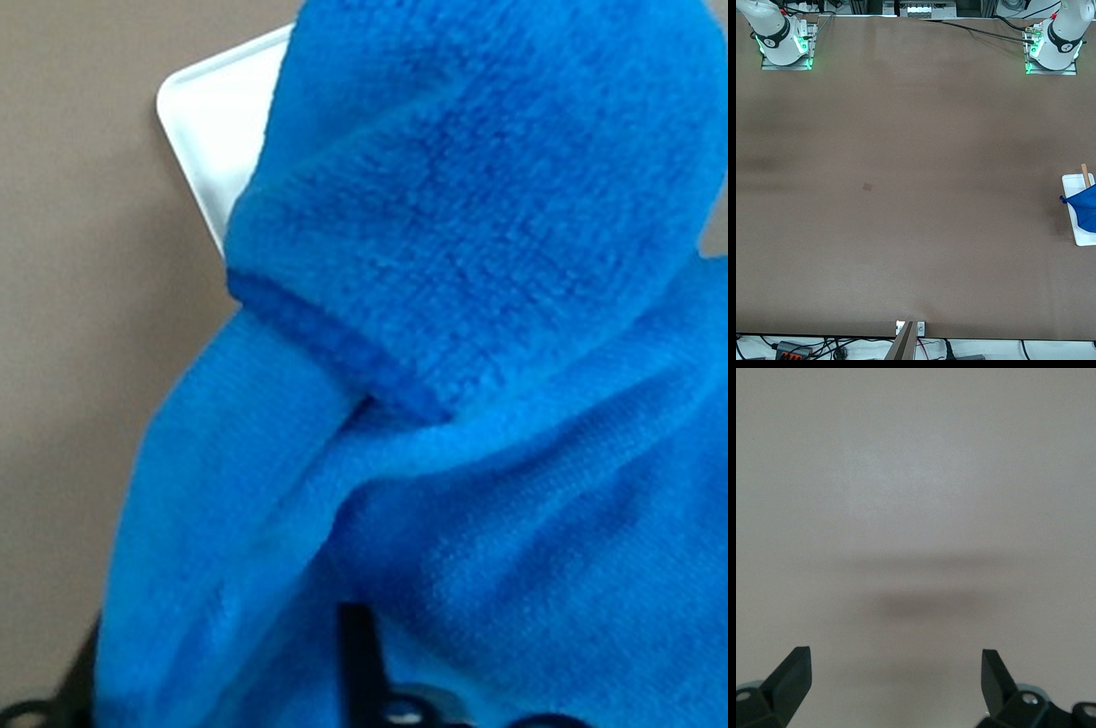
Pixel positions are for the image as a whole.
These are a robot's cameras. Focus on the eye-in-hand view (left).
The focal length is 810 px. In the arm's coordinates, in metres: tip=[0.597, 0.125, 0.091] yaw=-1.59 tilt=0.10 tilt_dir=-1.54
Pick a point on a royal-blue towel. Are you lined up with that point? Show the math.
Royal-blue towel: pixel (534, 356)
Spot straight below the gripper: (238, 648)
Error right in the image ≈ 0.039 m
Error up in the image ≈ 0.064 m
Image right, in the arm's axes = (cos(yaw), sin(yaw)) = (cos(-1.59), sin(-1.59)) = (-0.019, -1.000)
Image up, in the arm's axes = (-sin(yaw), cos(yaw)) = (1.000, -0.019)
Move = error right × image right + error up × image up = 0.039 × (-0.019, -1.000) + 0.064 × (1.000, -0.019) = (0.063, -0.040) m
Goal = tip + move = (0.597, 0.125) + (0.063, -0.040) = (0.660, 0.085) m
Distance to move = √(0.063² + (-0.040)²) = 0.075 m
Lined up (within 0.02 m)? 0.075 ≥ 0.02, so no
